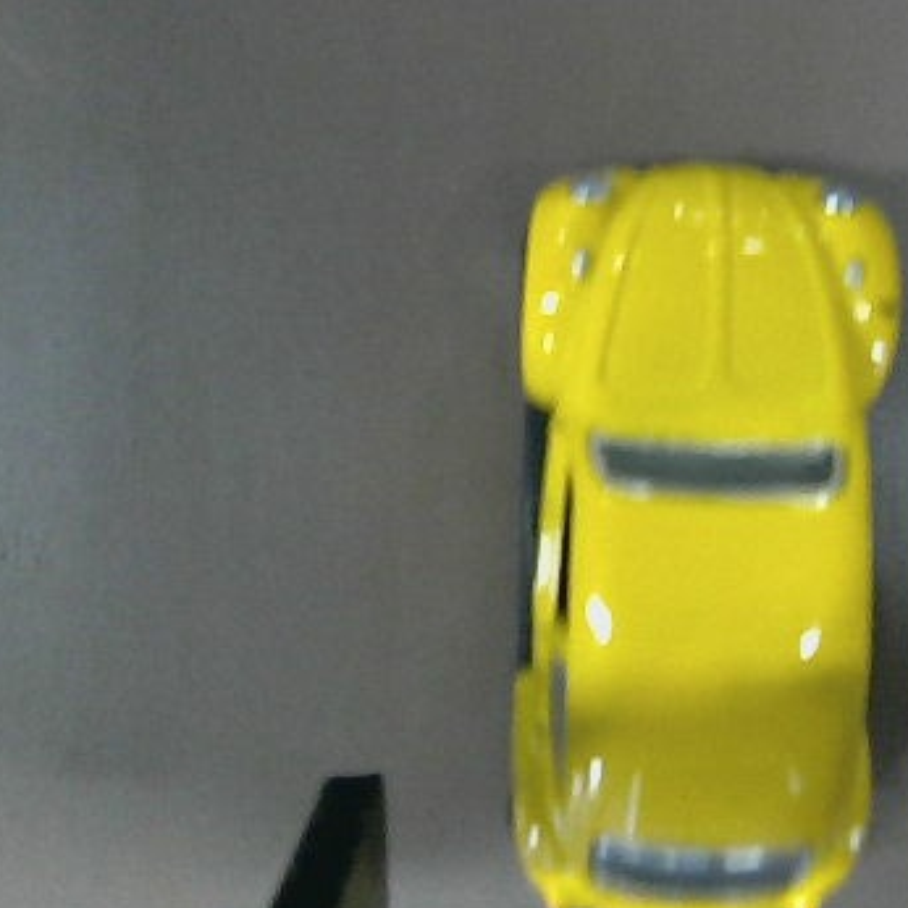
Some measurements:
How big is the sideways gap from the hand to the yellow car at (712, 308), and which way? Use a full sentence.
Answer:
The left/right gap between the gripper fingers and the yellow car at (712, 308) measures 0.4cm right.
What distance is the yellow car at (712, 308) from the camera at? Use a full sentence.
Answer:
The z-distance from the camera to the yellow car at (712, 308) is 14.7cm.
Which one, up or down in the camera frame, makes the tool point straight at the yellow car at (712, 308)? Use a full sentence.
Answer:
Judging by the wrist camera, the tool tip reaches alignment with the yellow car at (712, 308) by moving up.
